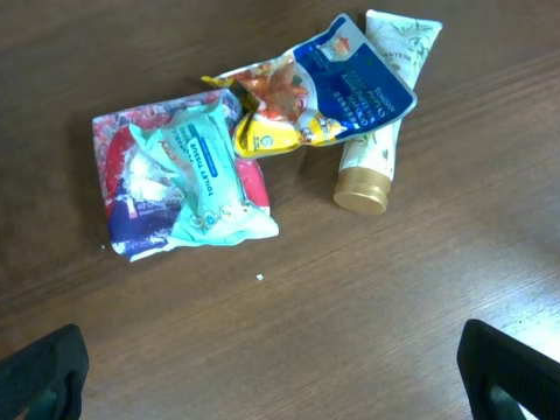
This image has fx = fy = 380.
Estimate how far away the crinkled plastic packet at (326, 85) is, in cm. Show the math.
Real span ≈ 14.7 cm
Endpoints: (237, 127), (383, 60)
Apparent span = √((383 - 237)² + (127 - 60)²) = 161 px
Depth = focal length × real span / apparent span = 380 × 14.7 / 161 = 34.7 cm
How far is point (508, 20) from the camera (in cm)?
40.7
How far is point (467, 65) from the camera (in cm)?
39.6
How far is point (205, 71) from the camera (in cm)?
39.2
